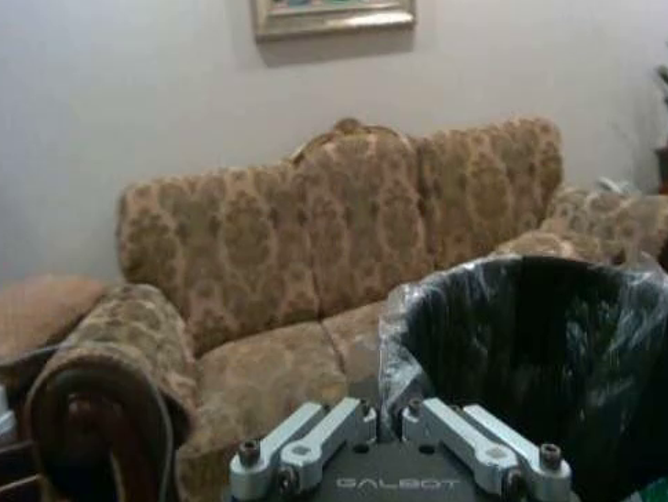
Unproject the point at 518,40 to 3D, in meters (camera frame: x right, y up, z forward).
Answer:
(1.017, 0.869, 2.393)

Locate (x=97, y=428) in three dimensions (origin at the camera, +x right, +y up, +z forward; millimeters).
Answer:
(-644, -361, 1260)

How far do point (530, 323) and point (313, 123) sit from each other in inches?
75.43

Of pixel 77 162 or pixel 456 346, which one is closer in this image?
pixel 456 346

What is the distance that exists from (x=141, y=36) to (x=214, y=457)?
141.1 centimetres

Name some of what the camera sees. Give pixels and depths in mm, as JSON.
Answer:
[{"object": "trash bin", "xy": [576, 350], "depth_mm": 335}]

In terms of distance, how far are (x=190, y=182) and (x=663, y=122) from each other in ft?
9.276

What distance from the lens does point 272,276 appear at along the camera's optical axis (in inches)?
73.14

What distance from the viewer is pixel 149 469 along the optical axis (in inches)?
50.50

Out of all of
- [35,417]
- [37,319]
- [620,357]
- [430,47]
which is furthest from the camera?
[430,47]

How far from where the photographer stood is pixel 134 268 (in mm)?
1765

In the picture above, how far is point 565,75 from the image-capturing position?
2.488 metres

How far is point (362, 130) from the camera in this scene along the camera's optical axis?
6.882 ft

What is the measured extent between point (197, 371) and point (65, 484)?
0.464 m

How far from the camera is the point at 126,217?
176.2 cm

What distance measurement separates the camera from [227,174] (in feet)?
6.141

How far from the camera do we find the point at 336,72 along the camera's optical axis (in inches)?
85.95
